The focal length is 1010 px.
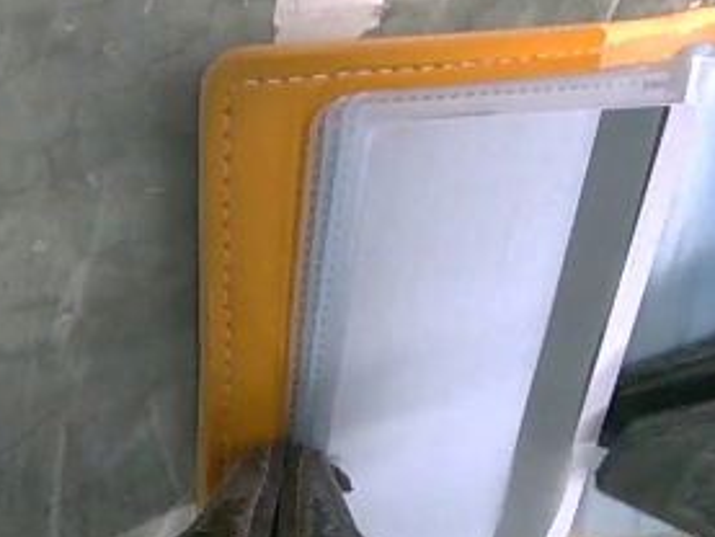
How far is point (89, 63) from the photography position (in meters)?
0.116

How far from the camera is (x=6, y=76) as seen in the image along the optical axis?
4.39 inches

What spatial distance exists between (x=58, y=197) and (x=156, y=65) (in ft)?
0.063

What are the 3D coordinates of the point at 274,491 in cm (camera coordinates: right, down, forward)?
(-1.0, 2.7, 12.0)

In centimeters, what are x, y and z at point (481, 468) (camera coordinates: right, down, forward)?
(2.0, 3.3, 16.5)

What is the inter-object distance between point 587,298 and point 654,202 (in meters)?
0.017

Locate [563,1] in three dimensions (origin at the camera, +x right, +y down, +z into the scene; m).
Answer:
(0.029, -0.038, 0.148)

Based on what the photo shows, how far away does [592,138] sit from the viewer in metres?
0.146

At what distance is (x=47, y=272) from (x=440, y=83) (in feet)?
0.181

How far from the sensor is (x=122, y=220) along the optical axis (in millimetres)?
125

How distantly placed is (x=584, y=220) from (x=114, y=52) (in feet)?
0.236

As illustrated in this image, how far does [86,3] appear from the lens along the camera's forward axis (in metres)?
0.113

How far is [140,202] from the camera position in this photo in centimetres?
12.6

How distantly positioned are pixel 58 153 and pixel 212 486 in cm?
5.4

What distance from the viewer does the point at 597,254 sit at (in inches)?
6.09

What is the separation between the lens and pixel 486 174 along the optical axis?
0.139 metres

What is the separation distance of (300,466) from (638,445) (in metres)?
0.059

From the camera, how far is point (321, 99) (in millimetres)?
126
